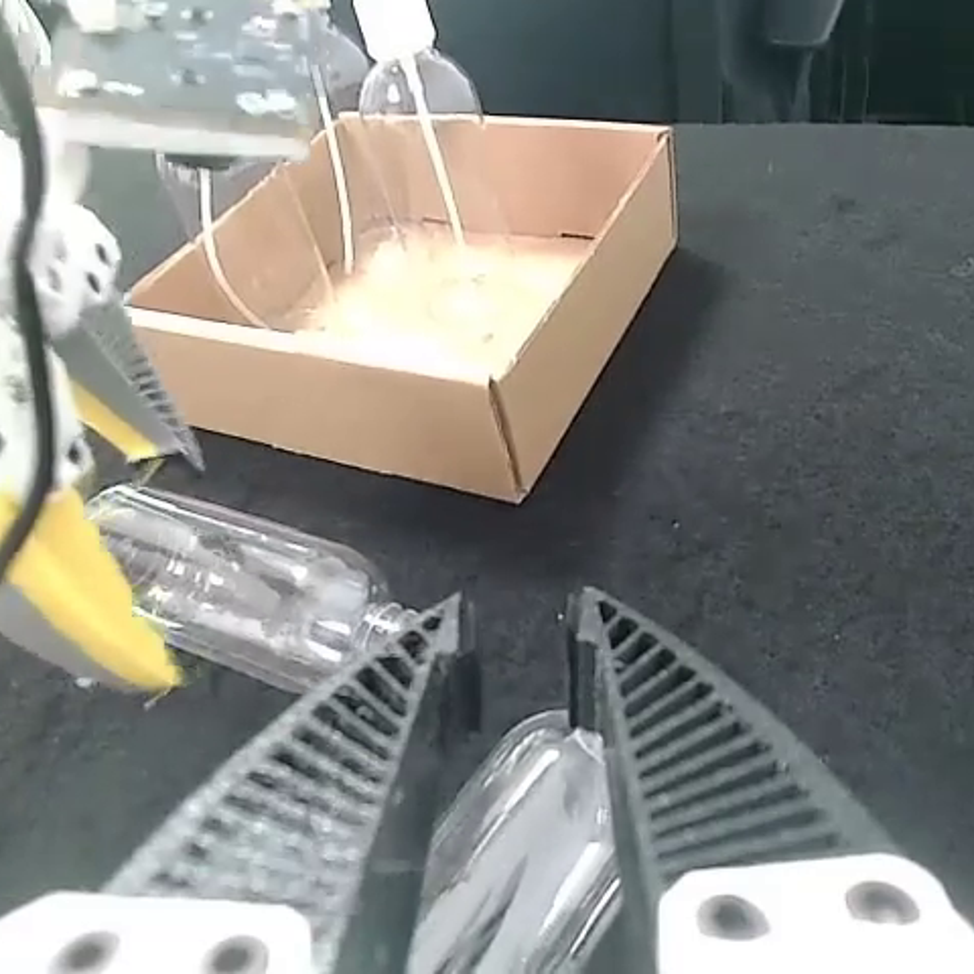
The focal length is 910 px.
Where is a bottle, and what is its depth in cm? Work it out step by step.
Pixel: (276, 603)
Endpoints: (215, 661), (260, 519)
Size in the image = sqrt((260 - 215)^2 + (661 - 519)^2) = 149 px
True size: about 4.2 cm
Distance = focal length * true size / size in the image = 910 * 4.2 / 149 = 25.7 cm
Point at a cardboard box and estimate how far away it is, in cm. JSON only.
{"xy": [461, 410], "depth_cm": 25.3}
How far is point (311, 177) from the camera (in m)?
0.354
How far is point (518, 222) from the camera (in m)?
0.373
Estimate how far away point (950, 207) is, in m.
0.342
